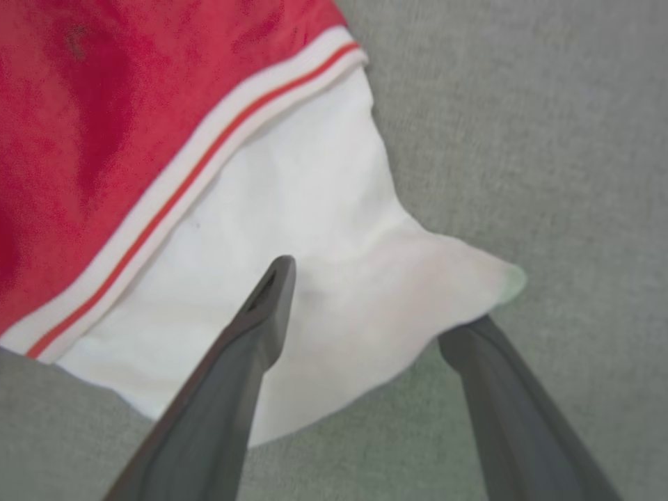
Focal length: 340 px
How far away from the viewer does the point at 559,232 sit?
roughly 12.4 centimeters
How much is the distance from the point at 332,177 to the point at 559,232?
roughly 9.0 centimeters
what's the real distance the point at 21,295 to the point at 300,102
roughly 12.8 centimeters
Estimate the distance between the camera and the point at 260,106.
roughly 12.4 centimeters
Tell me how far into the scene the point at 21,295 sits, measured from the camera.
roughly 13.0 centimeters
how far away is the point at 150,250 from the camera in this shot
roughly 12.7 centimeters
Give me the range from the camera to the point at 300,102.
roughly 12.3 centimeters
